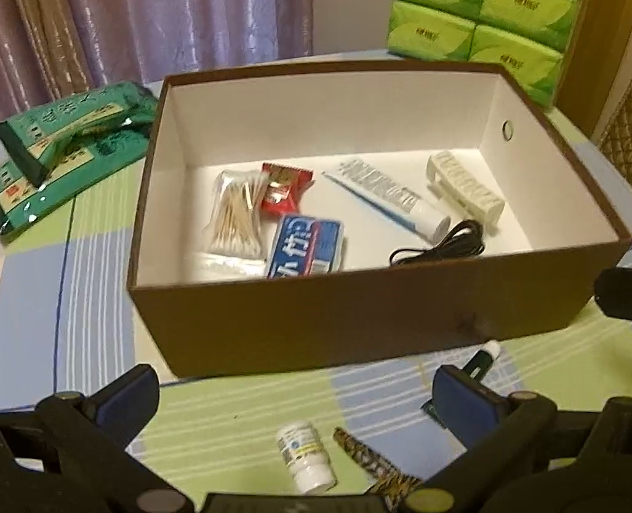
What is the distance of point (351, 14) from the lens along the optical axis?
1.118 meters

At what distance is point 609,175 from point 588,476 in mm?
574

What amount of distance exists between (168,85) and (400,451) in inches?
14.61

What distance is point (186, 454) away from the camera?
0.965 ft

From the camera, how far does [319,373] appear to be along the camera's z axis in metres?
0.343

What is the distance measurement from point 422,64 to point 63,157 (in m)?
0.398

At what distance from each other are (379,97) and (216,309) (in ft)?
0.954

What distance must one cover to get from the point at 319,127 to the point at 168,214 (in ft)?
0.613

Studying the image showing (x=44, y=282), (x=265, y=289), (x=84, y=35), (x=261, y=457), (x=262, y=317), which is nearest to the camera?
(x=265, y=289)

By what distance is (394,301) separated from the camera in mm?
277

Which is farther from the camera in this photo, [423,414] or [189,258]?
[189,258]

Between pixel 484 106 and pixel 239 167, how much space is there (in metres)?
0.277

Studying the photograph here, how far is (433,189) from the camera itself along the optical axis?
46.6 centimetres

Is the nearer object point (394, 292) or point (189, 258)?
point (394, 292)

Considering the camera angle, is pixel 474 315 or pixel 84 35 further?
pixel 84 35

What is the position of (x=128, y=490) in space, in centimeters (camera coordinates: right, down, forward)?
(-2.9, 3.6, 6.0)

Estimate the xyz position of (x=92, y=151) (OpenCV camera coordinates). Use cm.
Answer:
(-25.1, -12.0, 46.5)

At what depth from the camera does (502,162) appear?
0.460 metres

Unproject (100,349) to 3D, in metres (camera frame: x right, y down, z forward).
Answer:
(-0.176, 0.077, 0.342)

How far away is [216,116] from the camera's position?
433mm

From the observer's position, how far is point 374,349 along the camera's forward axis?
328mm

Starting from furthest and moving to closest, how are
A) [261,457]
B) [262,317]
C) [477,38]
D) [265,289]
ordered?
1. [477,38]
2. [261,457]
3. [262,317]
4. [265,289]

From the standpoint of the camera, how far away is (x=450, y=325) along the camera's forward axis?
1.044ft
